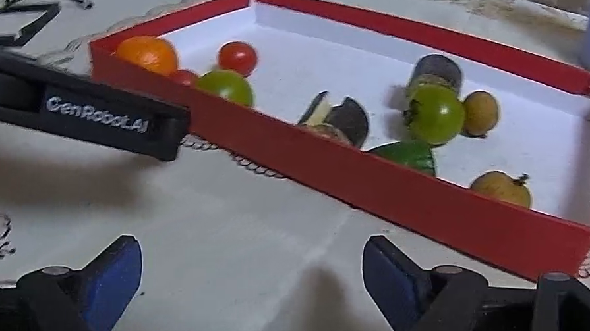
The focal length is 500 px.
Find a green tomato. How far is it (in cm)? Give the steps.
Location: (219, 82)
Edge pixels: (202, 75), (252, 93)
Span in pixels = sqrt((252 - 202)^2 + (93 - 75)^2) = 53 px
Physical span: about 3.1 cm
Distance = focal length * physical span / span in pixels = 500 * 3.1 / 53 = 29.2 cm
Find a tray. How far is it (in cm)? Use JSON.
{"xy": [556, 132], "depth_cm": 28.6}
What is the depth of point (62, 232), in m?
0.210
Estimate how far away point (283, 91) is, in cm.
33.3
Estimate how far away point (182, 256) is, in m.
0.200
